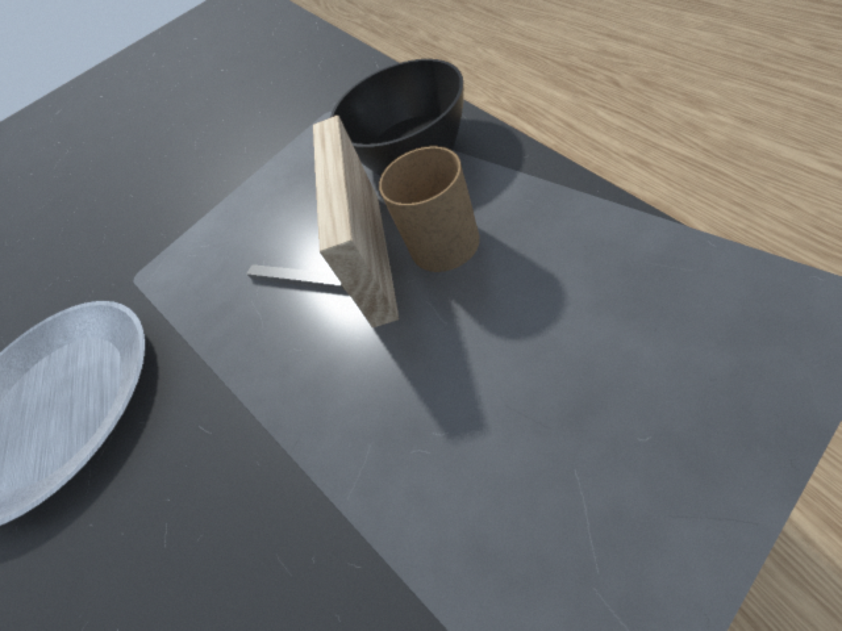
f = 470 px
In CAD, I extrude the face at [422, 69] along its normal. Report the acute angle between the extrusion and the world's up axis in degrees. 78°
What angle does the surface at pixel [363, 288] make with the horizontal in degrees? 90°
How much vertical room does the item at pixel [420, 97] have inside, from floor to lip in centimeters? 4.8 cm
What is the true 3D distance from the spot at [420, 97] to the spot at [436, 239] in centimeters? 21.7 cm
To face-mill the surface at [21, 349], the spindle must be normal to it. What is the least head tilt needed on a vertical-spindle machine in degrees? 26°
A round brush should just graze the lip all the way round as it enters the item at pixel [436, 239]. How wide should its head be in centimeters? 5.6 cm
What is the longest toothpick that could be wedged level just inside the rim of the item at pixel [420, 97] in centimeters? 12.3 cm
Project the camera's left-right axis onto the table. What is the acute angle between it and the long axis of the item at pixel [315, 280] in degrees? 20°
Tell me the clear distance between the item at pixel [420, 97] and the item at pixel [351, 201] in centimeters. 0.5 cm
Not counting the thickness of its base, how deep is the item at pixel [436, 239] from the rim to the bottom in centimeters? 6.6 cm
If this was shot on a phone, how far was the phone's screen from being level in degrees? 38°
